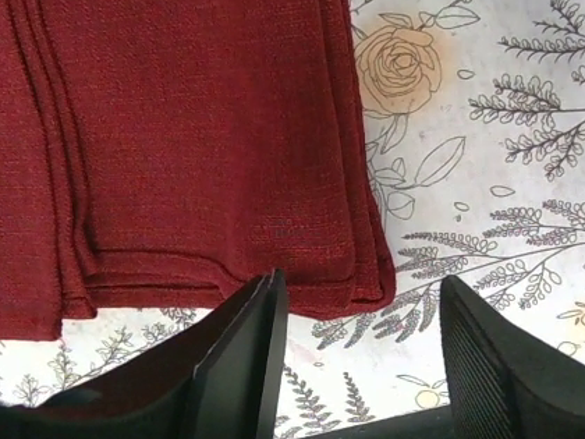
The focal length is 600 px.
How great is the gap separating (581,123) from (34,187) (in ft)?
0.581

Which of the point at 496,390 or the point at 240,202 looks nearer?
the point at 496,390

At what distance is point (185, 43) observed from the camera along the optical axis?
0.607 feet

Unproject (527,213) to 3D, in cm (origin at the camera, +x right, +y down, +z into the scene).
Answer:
(7.2, -0.2, 17.5)

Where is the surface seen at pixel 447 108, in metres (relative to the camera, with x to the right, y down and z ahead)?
(0.046, -0.033, 0.172)

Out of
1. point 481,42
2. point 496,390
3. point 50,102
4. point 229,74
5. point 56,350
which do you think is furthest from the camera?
point 56,350

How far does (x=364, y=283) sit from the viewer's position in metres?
0.187

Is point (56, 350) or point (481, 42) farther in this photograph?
point (56, 350)

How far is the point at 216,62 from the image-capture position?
7.23 inches

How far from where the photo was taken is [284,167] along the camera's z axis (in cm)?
18.5

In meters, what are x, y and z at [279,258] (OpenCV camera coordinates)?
(-0.003, 0.012, 0.191)

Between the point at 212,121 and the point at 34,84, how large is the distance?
61 mm

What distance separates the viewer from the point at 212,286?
21.6 centimetres

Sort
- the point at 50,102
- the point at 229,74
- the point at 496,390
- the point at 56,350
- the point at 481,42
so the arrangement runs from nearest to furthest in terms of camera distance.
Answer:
the point at 496,390, the point at 481,42, the point at 229,74, the point at 50,102, the point at 56,350

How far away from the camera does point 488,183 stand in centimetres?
17.6

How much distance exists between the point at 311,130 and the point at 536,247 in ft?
0.256

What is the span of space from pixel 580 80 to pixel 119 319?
0.609ft

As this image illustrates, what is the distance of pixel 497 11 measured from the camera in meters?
0.158

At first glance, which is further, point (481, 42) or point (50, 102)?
point (50, 102)

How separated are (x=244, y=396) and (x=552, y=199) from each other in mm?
118

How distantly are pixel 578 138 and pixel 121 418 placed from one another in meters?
0.152

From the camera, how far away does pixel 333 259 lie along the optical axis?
0.605 ft

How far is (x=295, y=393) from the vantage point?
22.8cm
